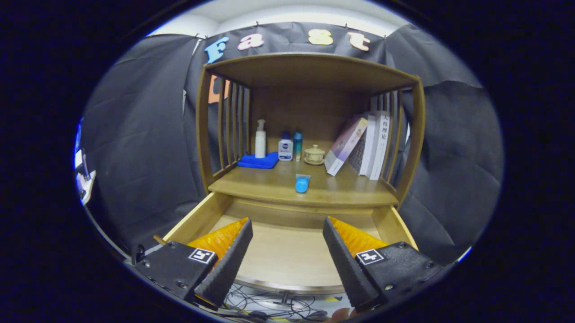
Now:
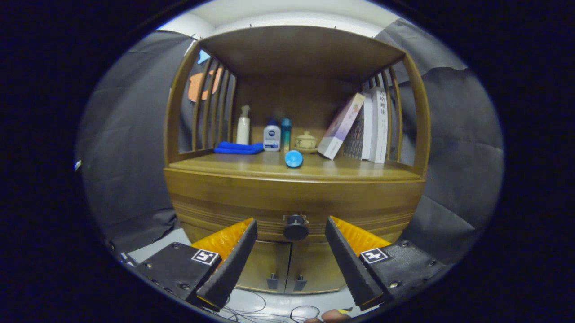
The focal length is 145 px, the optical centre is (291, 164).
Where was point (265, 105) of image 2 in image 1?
[279, 116]
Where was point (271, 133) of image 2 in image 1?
[285, 146]
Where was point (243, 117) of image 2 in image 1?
[260, 131]
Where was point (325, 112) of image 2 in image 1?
[332, 125]
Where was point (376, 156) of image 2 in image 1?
[371, 174]
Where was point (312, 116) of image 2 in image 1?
[321, 129]
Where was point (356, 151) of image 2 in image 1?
[356, 166]
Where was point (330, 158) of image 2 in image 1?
[333, 175]
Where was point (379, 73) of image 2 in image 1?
[387, 93]
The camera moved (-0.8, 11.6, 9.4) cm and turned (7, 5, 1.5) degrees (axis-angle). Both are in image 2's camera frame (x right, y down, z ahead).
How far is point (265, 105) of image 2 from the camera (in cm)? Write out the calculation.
In image 1: (279, 116)
Lens distortion: too large to triangulate
Depth by eye ≈ 52.6 cm
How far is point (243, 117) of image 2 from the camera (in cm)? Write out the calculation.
In image 1: (260, 131)
Lens distortion: too large to triangulate
Depth by eye ≈ 49.8 cm
